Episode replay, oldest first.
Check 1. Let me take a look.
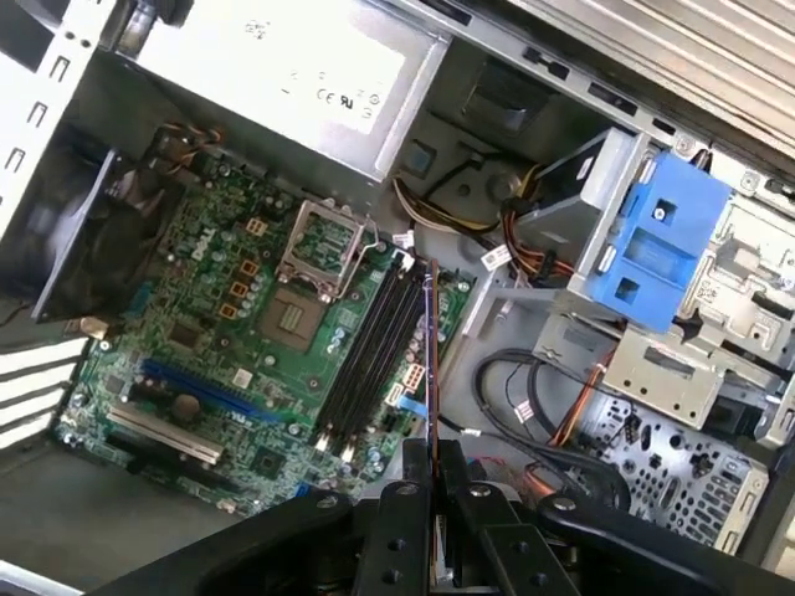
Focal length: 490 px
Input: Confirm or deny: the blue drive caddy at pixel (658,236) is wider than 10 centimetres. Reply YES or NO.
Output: NO
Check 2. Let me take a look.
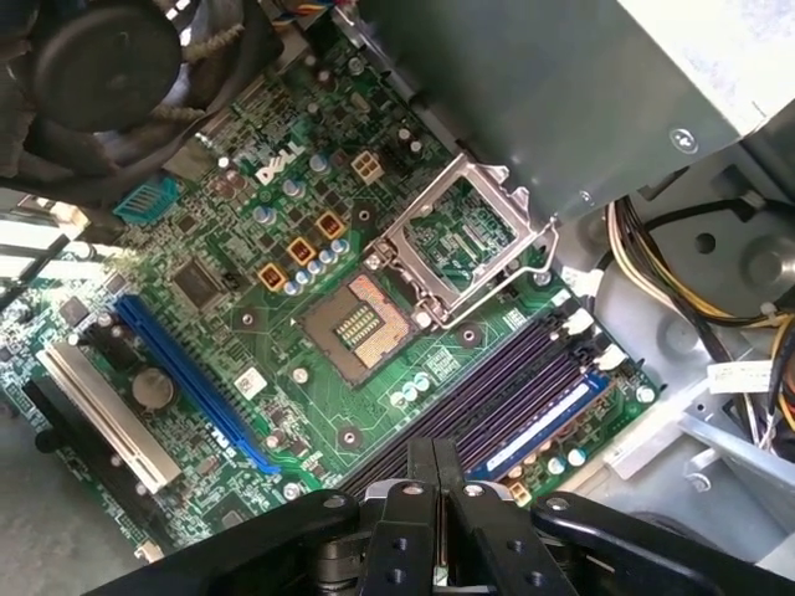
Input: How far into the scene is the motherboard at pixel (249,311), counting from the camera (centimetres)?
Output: Roughly 23.7 centimetres from the viewpoint.
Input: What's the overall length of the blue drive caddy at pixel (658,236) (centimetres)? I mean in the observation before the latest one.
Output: It's 8.1 centimetres long.
